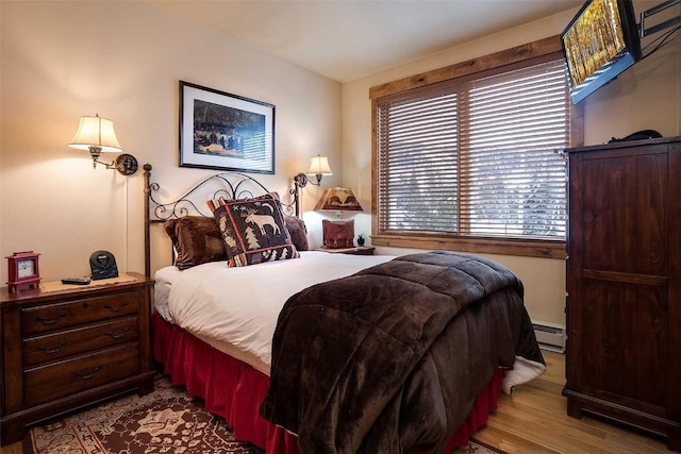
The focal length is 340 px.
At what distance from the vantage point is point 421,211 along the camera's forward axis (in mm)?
3650

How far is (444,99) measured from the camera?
3453 millimetres

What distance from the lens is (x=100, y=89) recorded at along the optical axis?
2.36 meters

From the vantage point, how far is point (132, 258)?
8.25ft

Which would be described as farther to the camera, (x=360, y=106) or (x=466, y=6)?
(x=360, y=106)

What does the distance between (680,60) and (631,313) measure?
1.83 m

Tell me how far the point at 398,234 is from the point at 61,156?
2.97 meters

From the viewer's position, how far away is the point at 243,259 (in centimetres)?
232

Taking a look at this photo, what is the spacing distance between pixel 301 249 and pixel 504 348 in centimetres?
183

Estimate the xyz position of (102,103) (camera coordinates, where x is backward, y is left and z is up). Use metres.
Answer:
(-2.37, 1.64, 0.85)

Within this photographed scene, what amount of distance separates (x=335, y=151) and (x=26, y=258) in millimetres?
3076

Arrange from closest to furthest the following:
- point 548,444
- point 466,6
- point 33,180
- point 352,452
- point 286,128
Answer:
1. point 352,452
2. point 548,444
3. point 33,180
4. point 466,6
5. point 286,128

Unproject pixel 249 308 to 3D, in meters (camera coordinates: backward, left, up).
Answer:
(-1.59, 0.42, -0.38)

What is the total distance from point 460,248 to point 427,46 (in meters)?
1.98

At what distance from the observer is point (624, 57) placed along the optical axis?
1.85 m

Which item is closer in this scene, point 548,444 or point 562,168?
point 548,444

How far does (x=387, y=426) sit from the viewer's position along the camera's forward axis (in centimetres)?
105

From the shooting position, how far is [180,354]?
2164 mm

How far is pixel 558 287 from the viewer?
2816 millimetres

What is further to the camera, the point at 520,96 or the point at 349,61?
the point at 349,61

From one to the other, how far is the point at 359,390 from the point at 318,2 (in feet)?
8.86

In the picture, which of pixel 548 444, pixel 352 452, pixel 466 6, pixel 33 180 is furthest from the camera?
pixel 466 6

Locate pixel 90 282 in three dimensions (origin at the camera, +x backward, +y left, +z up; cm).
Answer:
(-202, 147, -33)
